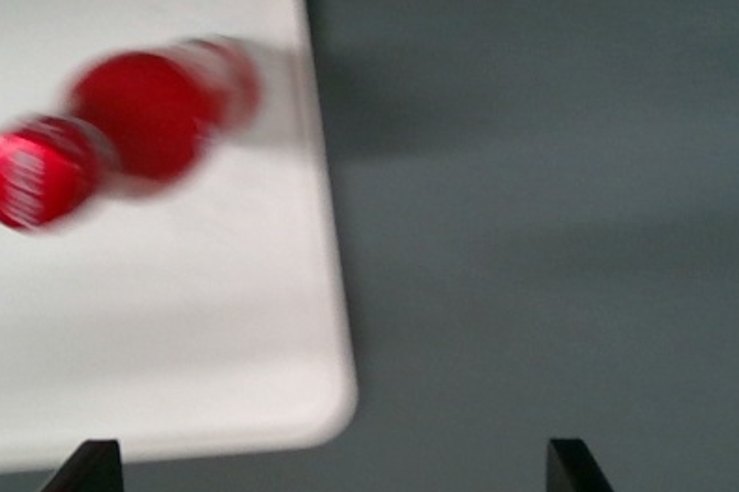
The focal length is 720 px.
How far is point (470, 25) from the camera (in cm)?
34.1
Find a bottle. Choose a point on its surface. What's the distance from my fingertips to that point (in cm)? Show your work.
Where the fingertips would meet: at (326, 454), depth: about 15.5 cm
Bottle: at (141, 116), depth: about 21.9 cm
Forward = object depth - fingertip depth = 21.9 - 15.5 = 6.4 cm
Right of the fingertips: about -6.0 cm
Down from the fingertips: about -8.1 cm
Total distance = sqrt(forward^2 + right^2 + down^2) = sqrt(6.4^2 + (-6.0)^2 + (-8.1)^2) = 11.9 cm
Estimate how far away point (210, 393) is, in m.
0.393
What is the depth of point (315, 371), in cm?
38.8
